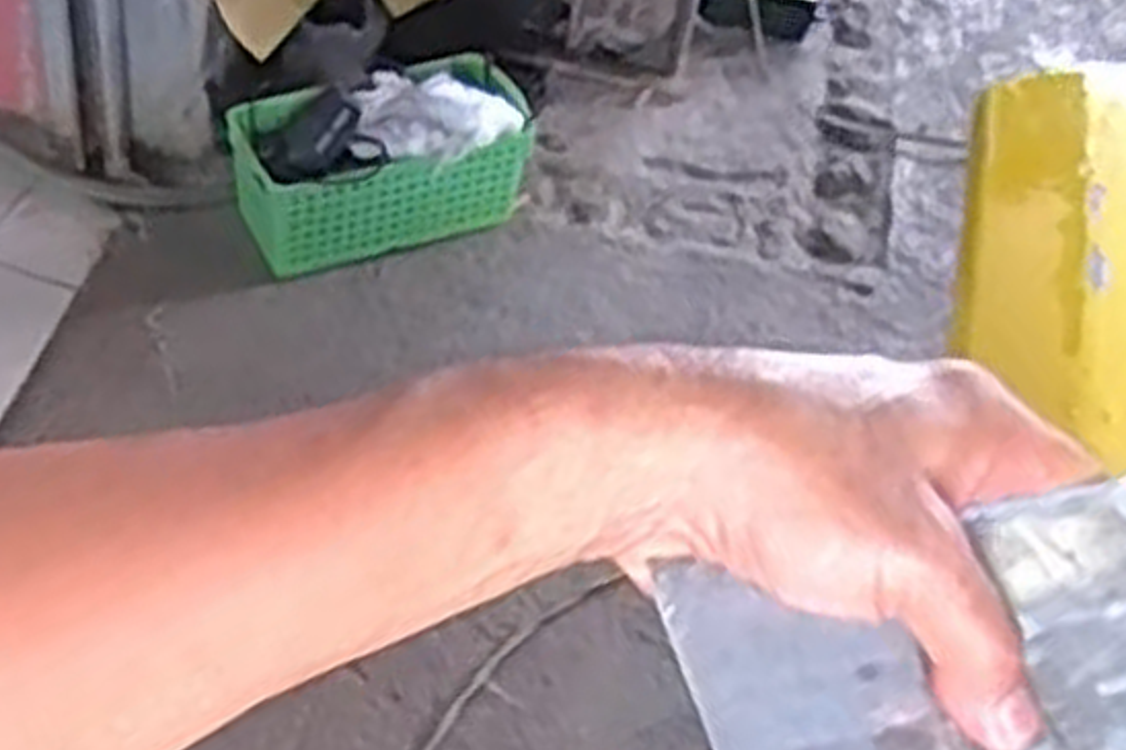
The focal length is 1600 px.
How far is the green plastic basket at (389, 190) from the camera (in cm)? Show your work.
Edges: (233, 196), (534, 126)
True span ≈ 31.0 cm
Apparent span = sqrt((534 - 233)^2 + (196 - 126)^2) = 309 px
Depth = focal length * true span / apparent span = 1600 * 31.0 / 309 = 160.5 cm
